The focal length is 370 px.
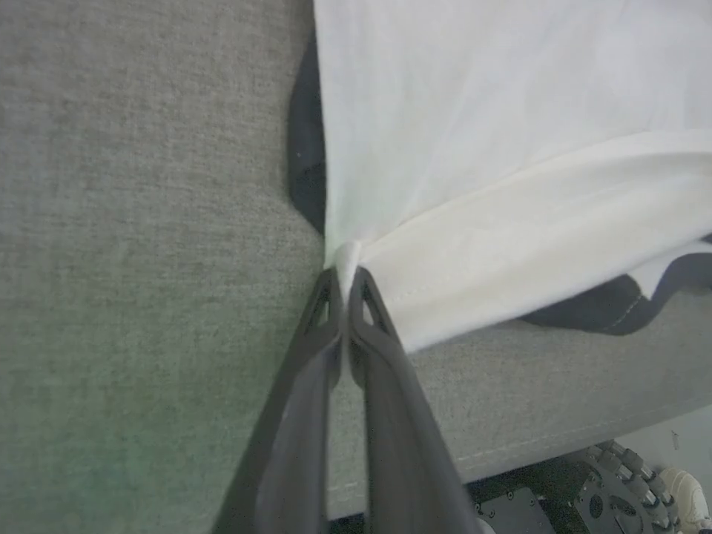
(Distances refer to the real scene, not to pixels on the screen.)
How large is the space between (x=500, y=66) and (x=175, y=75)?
4.95 inches

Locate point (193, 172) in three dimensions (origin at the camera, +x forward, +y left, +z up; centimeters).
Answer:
(9.9, 4.6, 2.7)

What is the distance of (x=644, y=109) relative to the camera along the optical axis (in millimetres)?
183

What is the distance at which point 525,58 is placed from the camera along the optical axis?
15.5 centimetres

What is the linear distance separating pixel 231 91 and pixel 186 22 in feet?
0.07

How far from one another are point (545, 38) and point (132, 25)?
16.3 cm

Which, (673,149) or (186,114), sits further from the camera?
(673,149)

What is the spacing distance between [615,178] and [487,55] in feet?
0.28

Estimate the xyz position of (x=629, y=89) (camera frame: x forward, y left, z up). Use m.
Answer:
(0.178, -0.133, 0.087)

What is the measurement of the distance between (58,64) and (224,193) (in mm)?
52

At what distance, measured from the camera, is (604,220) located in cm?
16.5

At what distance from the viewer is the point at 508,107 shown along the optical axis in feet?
0.50

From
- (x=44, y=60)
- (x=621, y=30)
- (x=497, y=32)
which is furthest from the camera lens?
(x=621, y=30)

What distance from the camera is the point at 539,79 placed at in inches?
6.25

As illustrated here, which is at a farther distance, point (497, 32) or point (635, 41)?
point (635, 41)

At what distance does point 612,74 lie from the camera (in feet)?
0.57

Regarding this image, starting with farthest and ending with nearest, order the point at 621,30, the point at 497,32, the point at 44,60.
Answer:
the point at 621,30, the point at 497,32, the point at 44,60

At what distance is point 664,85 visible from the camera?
0.19 m

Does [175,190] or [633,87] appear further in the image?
[633,87]

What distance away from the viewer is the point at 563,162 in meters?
0.16

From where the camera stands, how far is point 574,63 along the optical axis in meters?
0.17

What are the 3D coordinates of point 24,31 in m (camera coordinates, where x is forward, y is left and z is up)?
(0.081, 0.084, 0.060)

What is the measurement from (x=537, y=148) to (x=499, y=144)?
22 millimetres
